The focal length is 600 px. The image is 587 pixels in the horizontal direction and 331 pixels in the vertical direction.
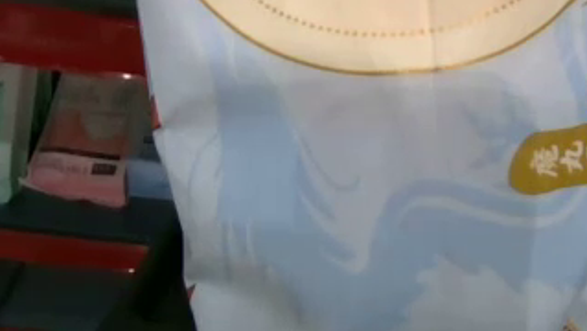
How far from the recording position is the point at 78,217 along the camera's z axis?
0.742 metres

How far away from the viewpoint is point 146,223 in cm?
74.3

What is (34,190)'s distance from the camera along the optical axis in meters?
0.750

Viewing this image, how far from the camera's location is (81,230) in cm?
73.7

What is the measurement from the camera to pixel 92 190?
0.739m

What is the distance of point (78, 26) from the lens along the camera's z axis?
353 millimetres

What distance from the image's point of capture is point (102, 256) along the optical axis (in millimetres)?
751

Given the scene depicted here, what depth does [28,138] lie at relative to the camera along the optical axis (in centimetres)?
75.3

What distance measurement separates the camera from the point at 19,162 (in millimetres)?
745

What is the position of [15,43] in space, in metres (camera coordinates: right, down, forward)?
(-0.160, -0.070, 0.364)
